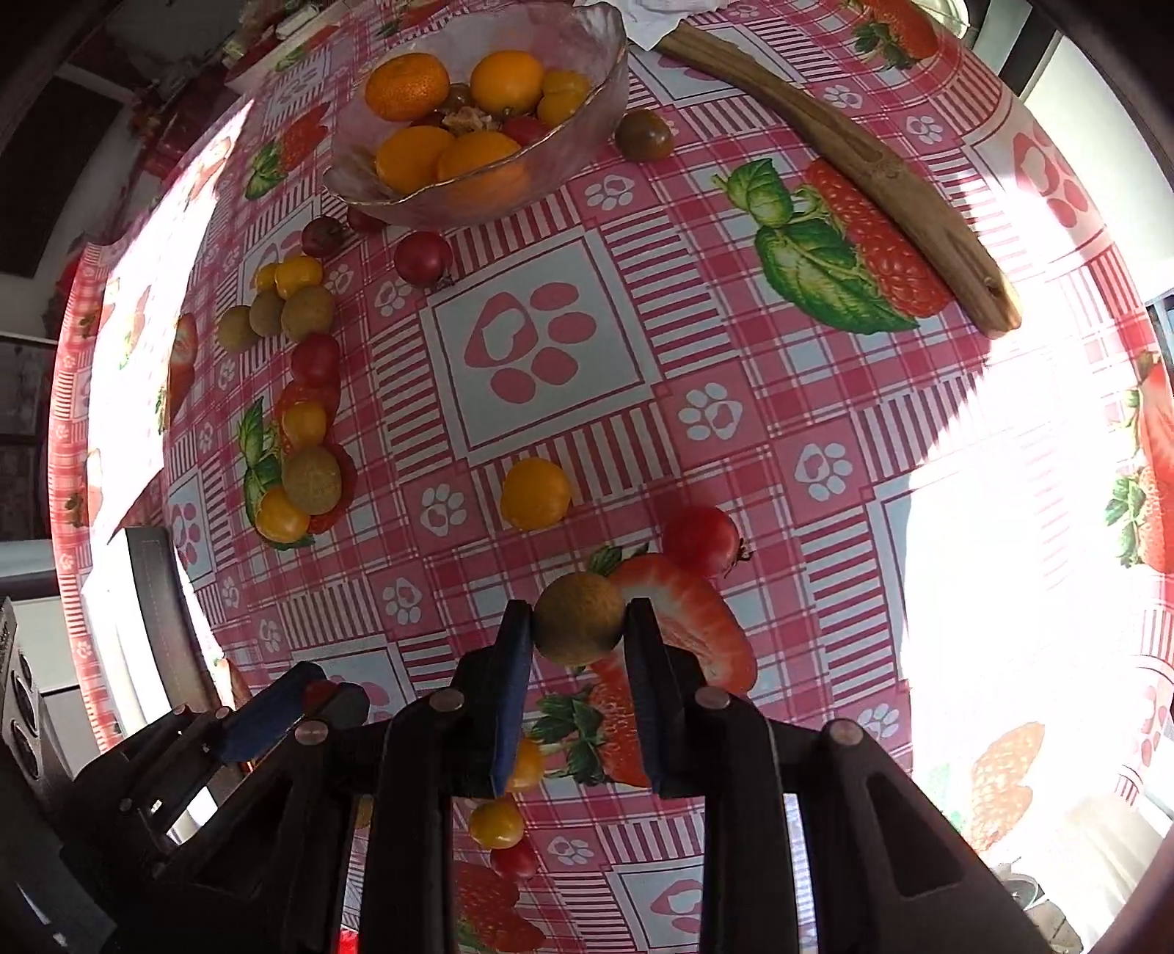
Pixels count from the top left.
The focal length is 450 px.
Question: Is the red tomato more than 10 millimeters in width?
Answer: yes

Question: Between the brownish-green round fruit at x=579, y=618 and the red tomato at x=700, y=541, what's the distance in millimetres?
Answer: 43

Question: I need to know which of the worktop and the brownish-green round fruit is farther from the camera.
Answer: worktop

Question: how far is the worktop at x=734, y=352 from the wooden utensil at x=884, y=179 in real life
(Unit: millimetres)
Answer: 102

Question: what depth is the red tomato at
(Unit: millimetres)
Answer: 128

